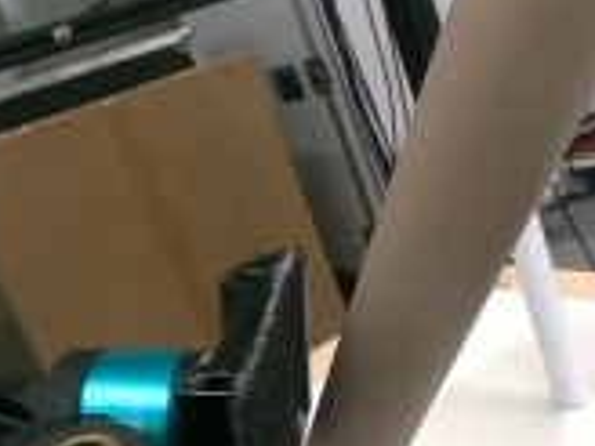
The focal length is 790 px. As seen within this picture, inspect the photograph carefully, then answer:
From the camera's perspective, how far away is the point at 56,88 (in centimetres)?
192.5

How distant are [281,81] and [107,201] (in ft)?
2.701

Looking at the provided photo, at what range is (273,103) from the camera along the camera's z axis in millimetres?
2471

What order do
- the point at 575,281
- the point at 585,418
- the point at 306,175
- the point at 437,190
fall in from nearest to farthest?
the point at 437,190, the point at 585,418, the point at 575,281, the point at 306,175

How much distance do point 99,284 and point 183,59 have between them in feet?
2.213

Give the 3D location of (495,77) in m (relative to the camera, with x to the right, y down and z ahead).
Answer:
(0.022, -0.016, 0.086)

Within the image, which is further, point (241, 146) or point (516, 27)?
point (241, 146)

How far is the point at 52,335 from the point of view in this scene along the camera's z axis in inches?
68.10

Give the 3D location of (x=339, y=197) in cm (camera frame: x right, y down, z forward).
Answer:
(13.2, -7.4, 240.2)

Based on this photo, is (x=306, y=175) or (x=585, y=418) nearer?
(x=585, y=418)

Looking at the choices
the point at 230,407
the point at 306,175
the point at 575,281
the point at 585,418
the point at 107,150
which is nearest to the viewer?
the point at 230,407

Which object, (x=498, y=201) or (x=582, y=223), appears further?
(x=582, y=223)

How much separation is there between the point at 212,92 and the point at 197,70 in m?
0.058

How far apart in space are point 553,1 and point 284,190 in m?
1.914

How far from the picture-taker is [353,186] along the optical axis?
91.84 inches

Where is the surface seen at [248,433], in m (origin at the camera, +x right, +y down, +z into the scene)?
(-0.005, 0.021, 0.076)

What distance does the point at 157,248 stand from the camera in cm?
183.0

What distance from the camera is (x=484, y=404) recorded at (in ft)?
1.502

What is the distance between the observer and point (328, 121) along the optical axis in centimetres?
231.7

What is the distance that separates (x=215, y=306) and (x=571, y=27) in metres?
1.842

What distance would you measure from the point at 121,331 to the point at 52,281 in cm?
18.5

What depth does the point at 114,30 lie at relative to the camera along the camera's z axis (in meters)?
1.175

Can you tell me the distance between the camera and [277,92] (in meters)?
2.437
